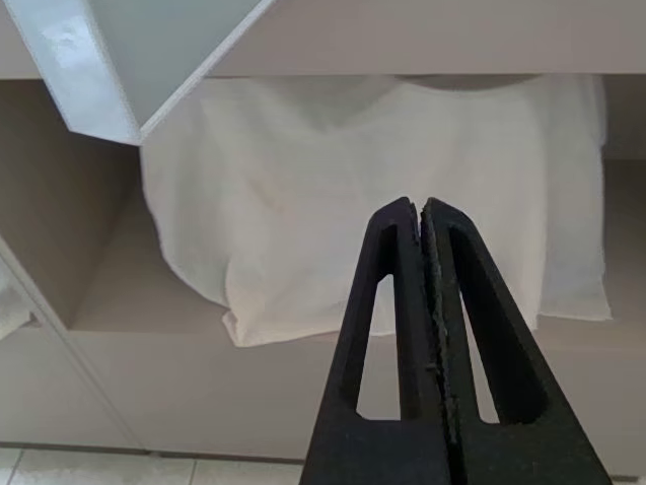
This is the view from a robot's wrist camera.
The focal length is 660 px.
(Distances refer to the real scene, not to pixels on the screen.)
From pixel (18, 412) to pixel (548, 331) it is 0.832 m.
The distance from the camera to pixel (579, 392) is 0.851 m.
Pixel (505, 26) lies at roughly 0.474 m from the camera.
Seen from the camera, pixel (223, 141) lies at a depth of 0.726 m.
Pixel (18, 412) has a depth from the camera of 1.089 m.
